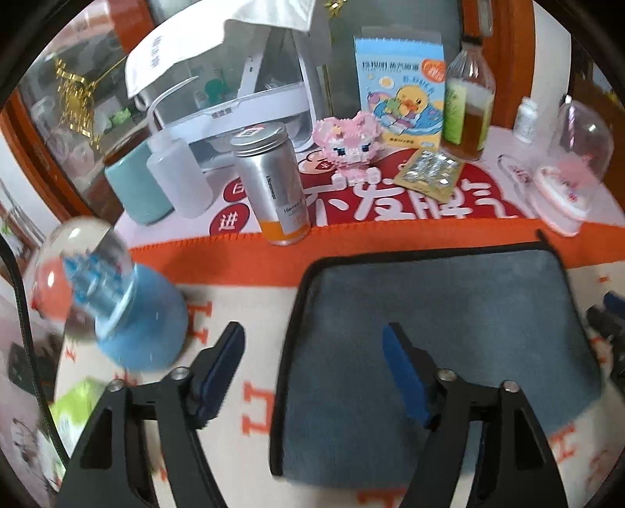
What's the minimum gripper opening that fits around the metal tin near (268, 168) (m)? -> 0.048
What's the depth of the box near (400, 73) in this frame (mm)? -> 224
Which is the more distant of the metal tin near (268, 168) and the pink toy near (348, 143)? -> pink toy
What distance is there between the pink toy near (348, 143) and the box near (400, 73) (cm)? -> 14.1
